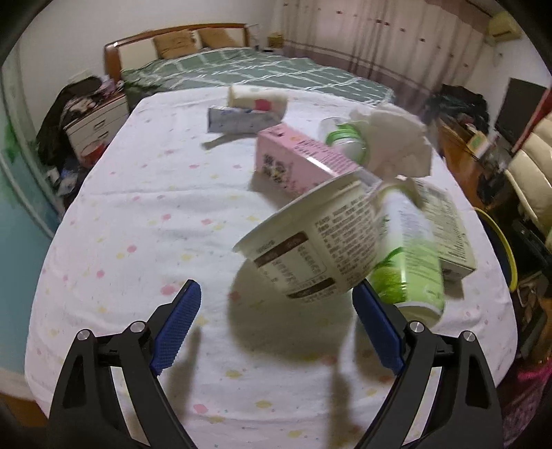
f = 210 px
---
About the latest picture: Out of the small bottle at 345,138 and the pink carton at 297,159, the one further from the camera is the small bottle.
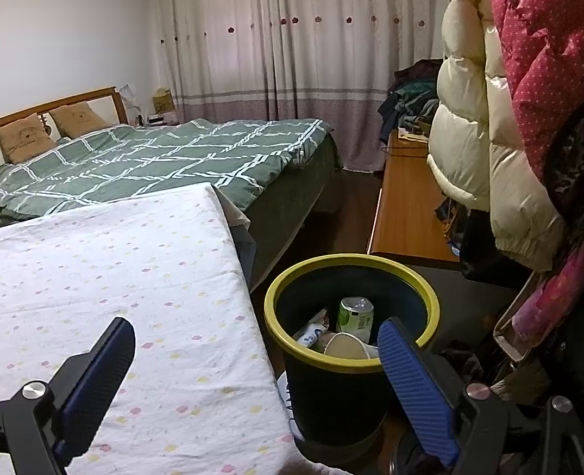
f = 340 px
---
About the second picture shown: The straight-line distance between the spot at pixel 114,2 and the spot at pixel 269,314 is 375.9 centimetres.
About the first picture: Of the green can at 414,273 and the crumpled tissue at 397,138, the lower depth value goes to the green can.
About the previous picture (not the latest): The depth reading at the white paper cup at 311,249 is 9.2 centimetres.
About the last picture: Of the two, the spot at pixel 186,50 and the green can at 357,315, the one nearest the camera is the green can at 357,315.
